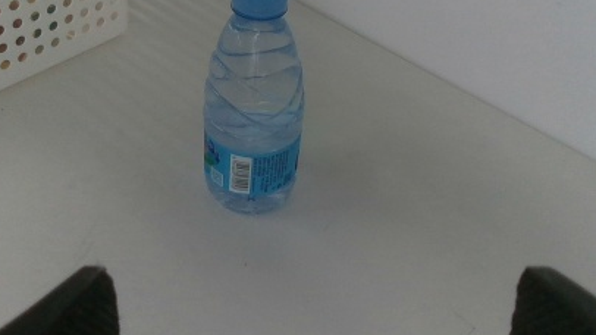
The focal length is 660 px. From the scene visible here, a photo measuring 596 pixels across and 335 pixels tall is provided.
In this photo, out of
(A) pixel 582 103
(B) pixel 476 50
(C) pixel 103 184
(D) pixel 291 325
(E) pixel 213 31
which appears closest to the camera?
(D) pixel 291 325

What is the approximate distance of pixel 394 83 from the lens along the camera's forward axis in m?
0.60

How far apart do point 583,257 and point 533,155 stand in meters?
0.10

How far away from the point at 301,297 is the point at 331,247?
4.6 cm

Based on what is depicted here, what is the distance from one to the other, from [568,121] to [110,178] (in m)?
0.36

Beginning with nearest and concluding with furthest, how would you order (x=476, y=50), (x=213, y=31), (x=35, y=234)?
(x=35, y=234), (x=476, y=50), (x=213, y=31)

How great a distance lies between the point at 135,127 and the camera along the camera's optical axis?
1.696 feet

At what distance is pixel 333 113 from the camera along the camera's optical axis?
555mm

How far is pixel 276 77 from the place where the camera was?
393 millimetres

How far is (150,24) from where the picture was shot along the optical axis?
62.4 centimetres

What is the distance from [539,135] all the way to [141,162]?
1.071ft

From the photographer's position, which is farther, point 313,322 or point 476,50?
point 476,50

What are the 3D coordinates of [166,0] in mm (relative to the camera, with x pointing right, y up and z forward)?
(-132, 168, 660)

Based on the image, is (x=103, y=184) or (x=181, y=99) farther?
(x=181, y=99)

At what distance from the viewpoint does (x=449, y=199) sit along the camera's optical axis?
1.623 feet

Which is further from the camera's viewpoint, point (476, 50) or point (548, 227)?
point (476, 50)

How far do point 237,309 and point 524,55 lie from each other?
1.023 ft

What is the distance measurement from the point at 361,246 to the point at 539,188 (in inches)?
6.14

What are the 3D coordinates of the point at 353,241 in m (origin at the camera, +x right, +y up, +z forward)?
(0.037, -0.050, 0.456)

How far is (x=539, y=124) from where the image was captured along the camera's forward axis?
22.09 inches

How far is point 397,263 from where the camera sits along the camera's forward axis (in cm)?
44.6

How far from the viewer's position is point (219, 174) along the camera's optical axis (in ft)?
1.43

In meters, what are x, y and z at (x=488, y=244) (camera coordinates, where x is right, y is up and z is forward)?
(0.131, -0.053, 0.466)
